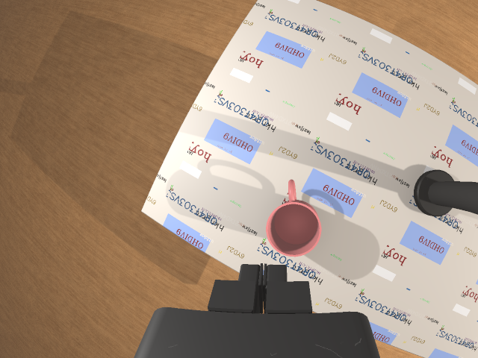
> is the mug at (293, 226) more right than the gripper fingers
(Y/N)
Y.
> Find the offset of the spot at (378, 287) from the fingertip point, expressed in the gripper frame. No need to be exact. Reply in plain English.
To get to the spot at (378, 287): 203 millimeters right, 261 millimeters down and 265 millimeters forward.
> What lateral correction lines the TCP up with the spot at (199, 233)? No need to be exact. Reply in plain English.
Estimate: 150 millimeters left.
